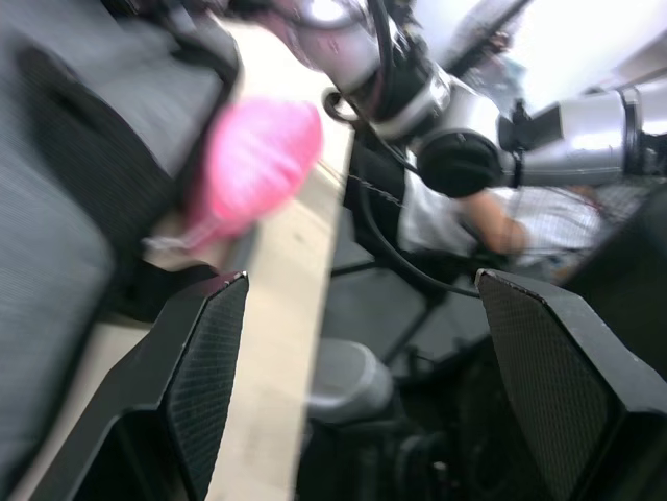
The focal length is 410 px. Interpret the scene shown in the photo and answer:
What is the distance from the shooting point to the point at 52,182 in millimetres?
128

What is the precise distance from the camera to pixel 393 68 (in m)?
0.282

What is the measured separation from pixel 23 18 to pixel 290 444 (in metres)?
0.214

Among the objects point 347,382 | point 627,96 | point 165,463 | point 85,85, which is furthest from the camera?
point 347,382

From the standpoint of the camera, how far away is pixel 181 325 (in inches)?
2.77

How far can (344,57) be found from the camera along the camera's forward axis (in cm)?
28.5

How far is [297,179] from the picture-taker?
0.202 metres

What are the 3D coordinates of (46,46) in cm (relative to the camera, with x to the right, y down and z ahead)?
(-10.3, -7.3, 14.8)

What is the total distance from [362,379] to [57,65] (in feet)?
1.259

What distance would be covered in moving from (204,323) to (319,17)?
253 mm

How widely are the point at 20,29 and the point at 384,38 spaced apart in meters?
0.201

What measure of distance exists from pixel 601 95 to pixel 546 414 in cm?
31.0

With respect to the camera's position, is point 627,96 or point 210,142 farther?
point 627,96

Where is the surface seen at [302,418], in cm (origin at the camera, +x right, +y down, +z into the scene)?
(-1.4, 9.1, 22.0)

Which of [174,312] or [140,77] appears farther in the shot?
[140,77]

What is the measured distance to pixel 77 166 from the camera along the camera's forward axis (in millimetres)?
135

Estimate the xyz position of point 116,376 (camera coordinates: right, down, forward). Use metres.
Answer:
(-0.032, 0.019, 0.062)

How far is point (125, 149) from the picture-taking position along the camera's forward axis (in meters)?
0.144

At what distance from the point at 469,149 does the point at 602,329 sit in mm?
255

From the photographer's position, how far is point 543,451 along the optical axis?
0.075m

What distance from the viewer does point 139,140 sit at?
0.149 metres

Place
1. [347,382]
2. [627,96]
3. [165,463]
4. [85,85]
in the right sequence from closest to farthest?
1. [165,463]
2. [85,85]
3. [627,96]
4. [347,382]

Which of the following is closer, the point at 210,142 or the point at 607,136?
the point at 210,142
